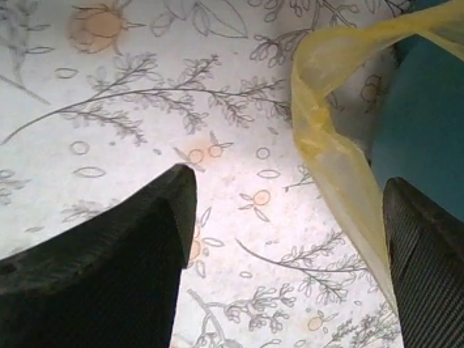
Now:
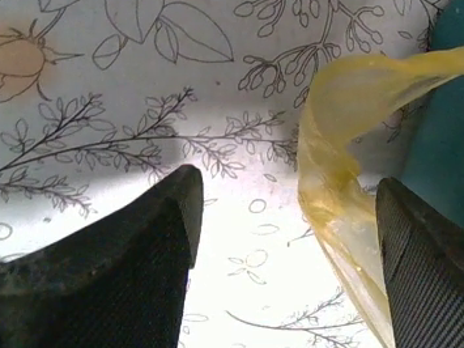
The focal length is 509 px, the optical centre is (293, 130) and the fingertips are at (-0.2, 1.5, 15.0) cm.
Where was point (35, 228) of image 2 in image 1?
[104, 148]
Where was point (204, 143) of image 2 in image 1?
[224, 97]
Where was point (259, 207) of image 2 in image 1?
[264, 154]
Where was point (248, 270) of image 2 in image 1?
[255, 207]
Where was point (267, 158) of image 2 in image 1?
[270, 115]
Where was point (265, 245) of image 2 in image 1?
[269, 187]
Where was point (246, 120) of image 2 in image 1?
[255, 83]
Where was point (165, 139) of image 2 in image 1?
[197, 91]
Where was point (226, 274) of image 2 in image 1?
[238, 207]
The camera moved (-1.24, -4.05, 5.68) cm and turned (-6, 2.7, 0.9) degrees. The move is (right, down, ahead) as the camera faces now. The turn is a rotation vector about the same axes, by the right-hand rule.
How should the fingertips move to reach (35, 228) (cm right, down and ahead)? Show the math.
Same point in image 1: (104, 148)
Lens distortion: small
With the camera's turn undone = (104, 148) rotated by (6, -2.7, -0.9) degrees = (76, 98)
Parallax in y = 98 - 228 = -130 px
Pixels from centre = 98 - 130 = -32 px
Depth = (focal length × move down - pixels from centre × move ahead) / parallax = (509 × (-4.05) - (-32) × 5.68) / (-130) = (-2061.45 - (-181.76)) / (-130) = -1879.69 / (-130) = 14.5 cm
Right of the camera = (x - centre x) × depth / focal length = (35 - 293) × 14.5 / 509 = -7.3 cm
Down from the camera = (y - centre y) × depth / focal length = (228 - 130) × 14.5 / 509 = 2.8 cm
Offset = (right, down, depth) - fingertips = (-7.3, 2.8, 14.5) - (-0.2, 1.5, 15.0) = (-7.1, 1.3, -0.5) cm
If I closed now, would that point be between the fingertips? no
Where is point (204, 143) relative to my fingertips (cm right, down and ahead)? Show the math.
Same point in image 1: (224, 97)
Lens distortion: small
With the camera's turn undone = (224, 97) rotated by (6, -2.7, -0.9) degrees = (197, 44)
Parallax in y = 44 - 143 = -99 px
Pixels from centre = 44 - 130 = -86 px
Depth = (focal length × move down - pixels from centre × move ahead) / parallax = (509 × (-4.05) - (-86) × 5.68) / (-99) = (-2061.45 - (-488.48)) / (-99) = -1572.97 / (-99) = 15.9 cm
Right of the camera = (x - centre x) × depth / focal length = (204 - 293) × 15.9 / 509 = -2.8 cm
Down from the camera = (y - centre y) × depth / focal length = (143 - 130) × 15.9 / 509 = 0.4 cm
Offset = (right, down, depth) - fingertips = (-2.8, 0.4, 15.9) - (-0.2, 1.5, 15.0) = (-2.6, -1.1, 0.9) cm
If I closed now, would that point be between the fingertips? maybe
